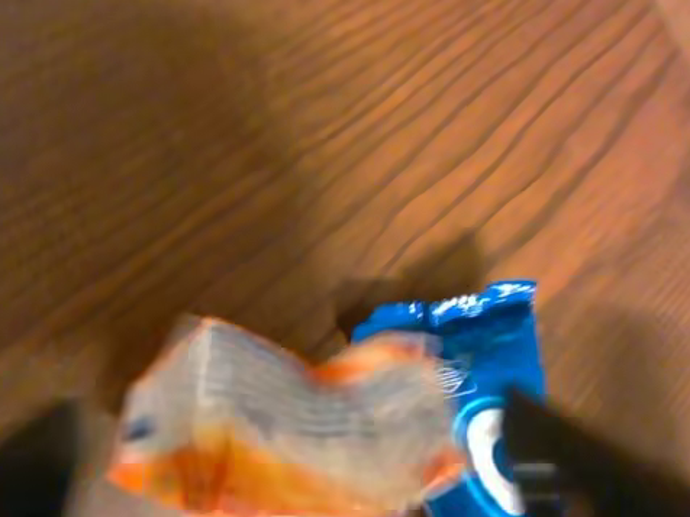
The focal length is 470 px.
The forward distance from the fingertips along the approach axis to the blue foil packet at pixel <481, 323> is 2.3 in.
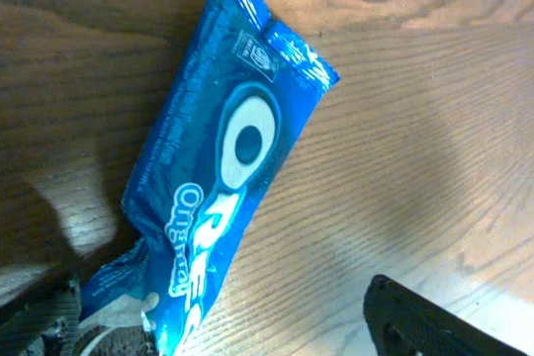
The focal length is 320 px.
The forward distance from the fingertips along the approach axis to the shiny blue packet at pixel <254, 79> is 1.1 in.
